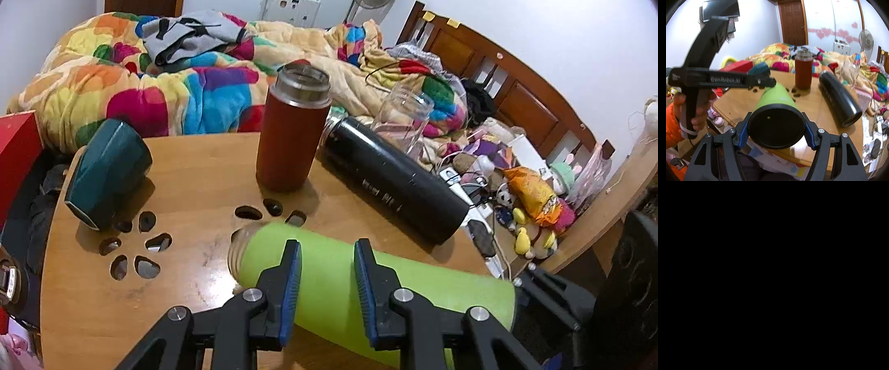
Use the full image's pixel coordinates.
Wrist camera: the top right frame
[request] Determine whether the lime-green cylindrical metal cup near (x=776, y=111) is located at a distance greater than 11 cm from the camera. Write 1 for yes and 0 for no.
[reply] 0
[request] Give the depth of the spot at (x=756, y=139) relative to the camera. A rough figure will do.
[reply] 9 cm or so.
[request] I'd like the distance from the camera to the spot at (x=838, y=88). A rough figure will do.
[reply] That's 19 cm.
[request] How far away does the spot at (x=751, y=131) sit from the point where this was shot? A rough figure will do.
[reply] Roughly 9 cm.
